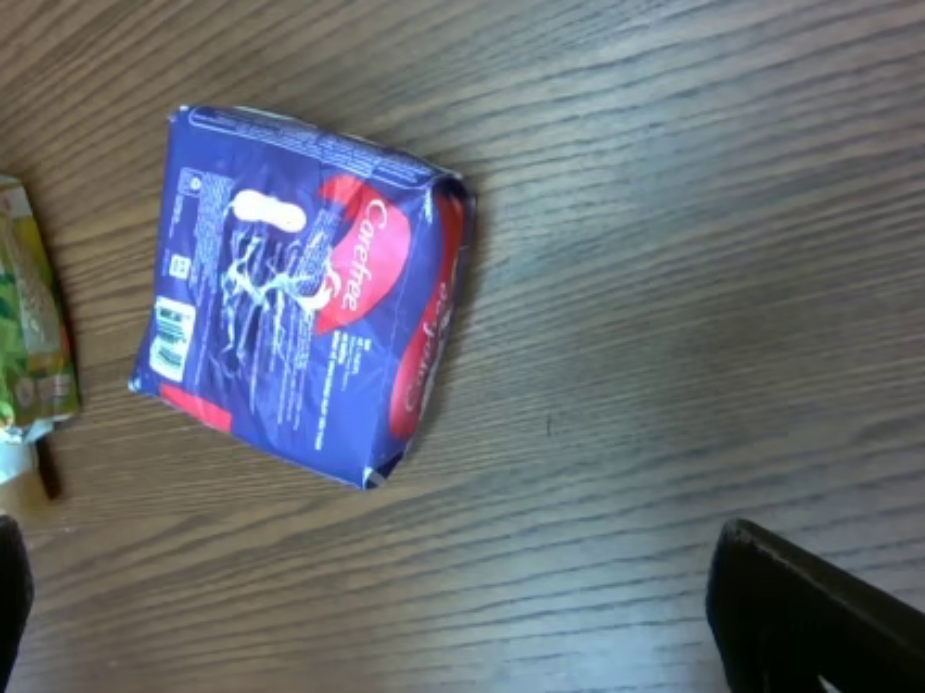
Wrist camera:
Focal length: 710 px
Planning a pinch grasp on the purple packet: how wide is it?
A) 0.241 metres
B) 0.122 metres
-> B) 0.122 metres
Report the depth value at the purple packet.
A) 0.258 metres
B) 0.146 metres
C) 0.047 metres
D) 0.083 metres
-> A) 0.258 metres
